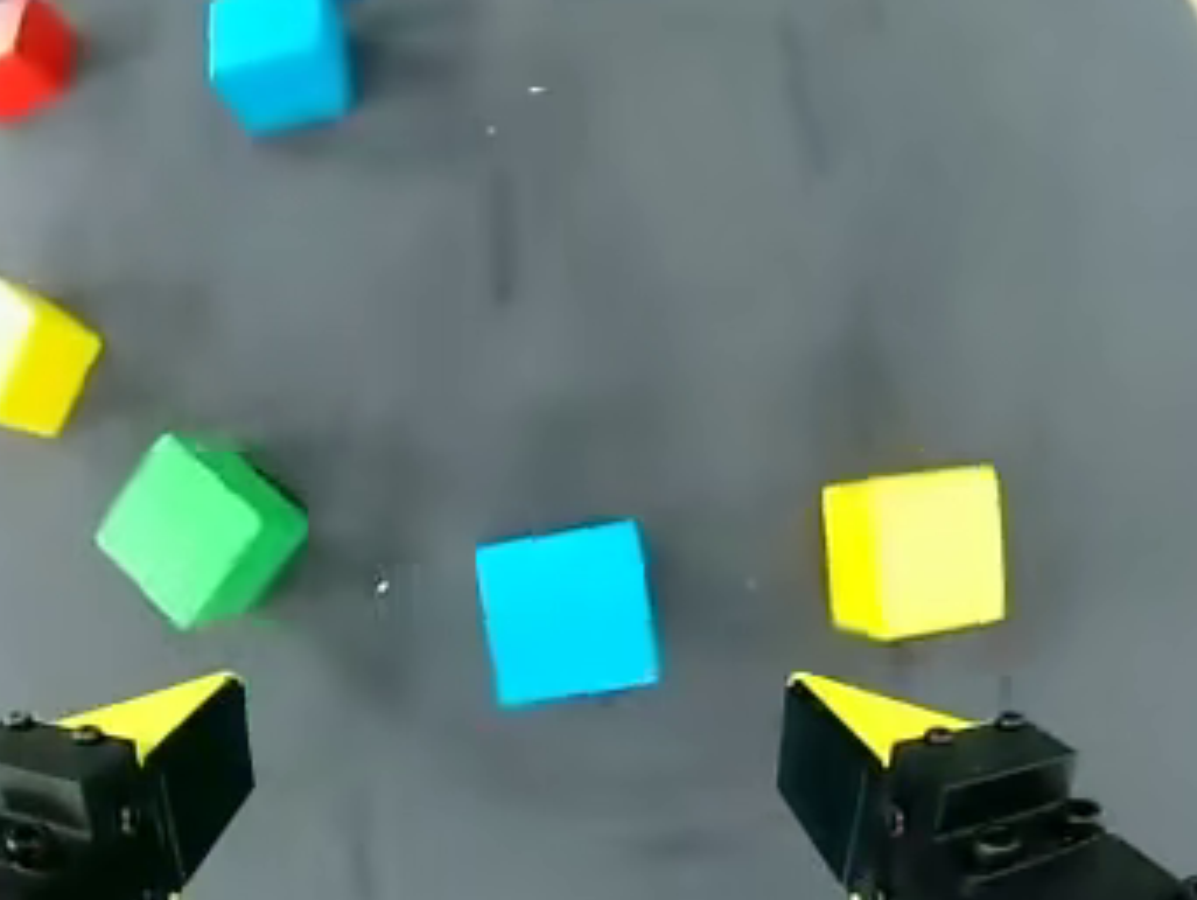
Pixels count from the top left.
Give an estimate of the distance between the table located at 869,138 and the yellow cube located at 911,551. Reply in plain English.
=> approx 11.2 cm
Is the green cube located at 208,523 or the red cube located at 12,54 the nearer one? Reply in plain English.
=> The green cube is closer to the camera.
Give the depth of the table relative to the camera. Reply in plain English.
=> The table sits about 17.4 cm away.
Say the depth of the yellow cube located at 911,551. Reply in plain English.
=> The depth is 13.0 cm.
In the real world, how wide is the blue cube located at 572,611? Reply in plain English.
=> Around 3.1 cm, I'd say.
